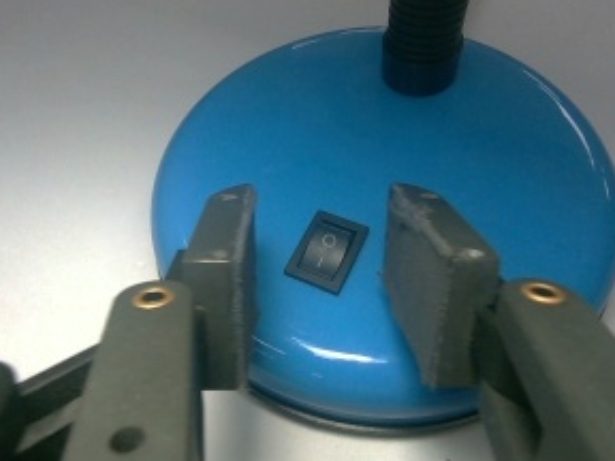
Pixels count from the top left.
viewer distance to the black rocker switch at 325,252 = 12.0 cm
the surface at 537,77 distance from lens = 15.2 cm
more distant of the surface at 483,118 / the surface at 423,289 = The surface at 483,118
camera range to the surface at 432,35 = 13.5 cm
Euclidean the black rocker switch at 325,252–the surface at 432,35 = 7.1 cm
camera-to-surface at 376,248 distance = 12.2 cm
